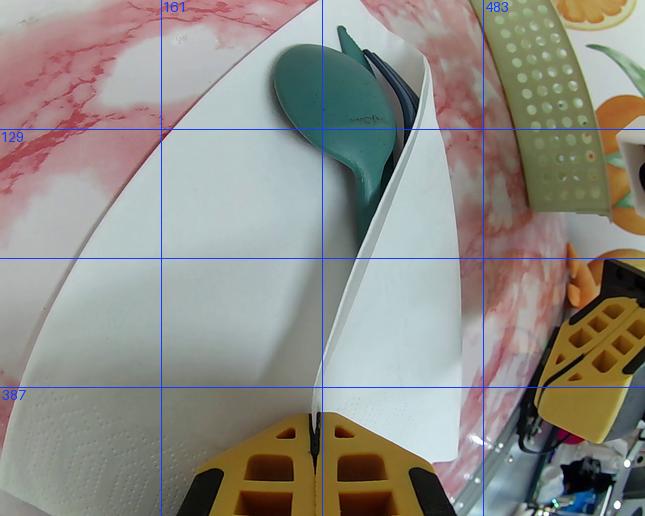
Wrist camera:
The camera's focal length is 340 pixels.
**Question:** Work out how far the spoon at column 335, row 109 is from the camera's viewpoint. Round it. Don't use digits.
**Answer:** three inches

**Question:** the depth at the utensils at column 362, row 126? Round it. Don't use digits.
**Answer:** three inches

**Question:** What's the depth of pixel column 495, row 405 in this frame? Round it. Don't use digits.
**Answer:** eight inches

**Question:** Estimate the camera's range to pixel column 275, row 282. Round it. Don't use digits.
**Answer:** three inches

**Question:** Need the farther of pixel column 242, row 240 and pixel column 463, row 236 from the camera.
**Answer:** pixel column 463, row 236

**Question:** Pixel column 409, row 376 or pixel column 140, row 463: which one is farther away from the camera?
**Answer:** pixel column 409, row 376

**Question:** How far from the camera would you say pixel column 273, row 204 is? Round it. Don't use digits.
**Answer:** three inches

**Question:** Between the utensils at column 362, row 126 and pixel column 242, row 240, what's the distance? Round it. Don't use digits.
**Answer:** two inches

